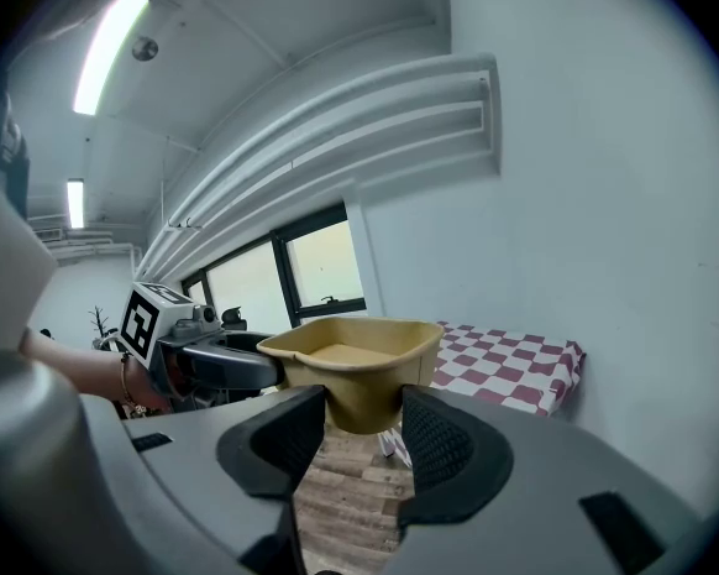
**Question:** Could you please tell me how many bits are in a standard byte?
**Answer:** Eight bits

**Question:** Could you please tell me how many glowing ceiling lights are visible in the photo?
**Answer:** Two ceiling lights

**Question:** Is it the case that the container located at (356,369) is closer to the camera than the checked table located at (517,359)? Answer yes or no.
**Answer:** Yes.

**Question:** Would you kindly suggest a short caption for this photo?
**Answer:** Gripper holding a yellowish container indoors

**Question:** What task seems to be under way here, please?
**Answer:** Someone seems to be using hand-held grippers to hold and move a yellowish container.

